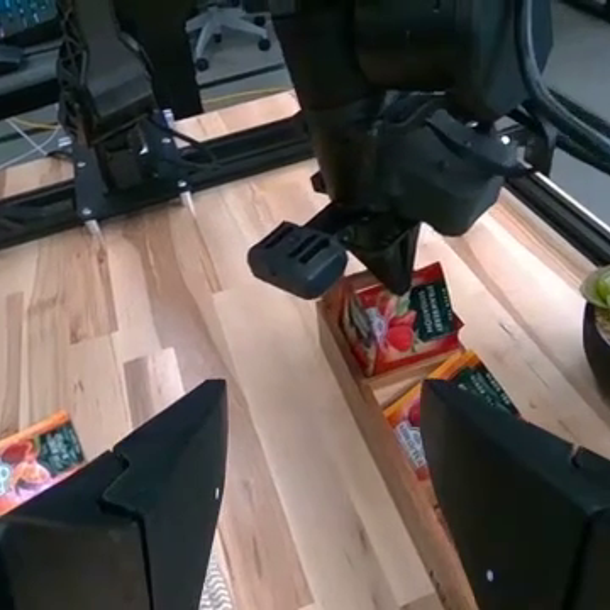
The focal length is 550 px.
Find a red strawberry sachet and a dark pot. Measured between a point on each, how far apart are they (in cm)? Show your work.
Red strawberry sachet: pixel (400, 329), depth ≈ 35.5 cm
Dark pot: pixel (607, 363), depth ≈ 34.9 cm
Offset across the image ≈ 13.3 cm
Depth offset = 35.5 − 34.9 = 0.6 cm
Straight-line distance = √(offset across the image² + depth offset²) = √(13.3² + 0.6²) = 13.3 cm
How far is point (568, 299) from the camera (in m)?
0.446
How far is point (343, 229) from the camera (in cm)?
32.2
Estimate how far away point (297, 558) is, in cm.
33.2
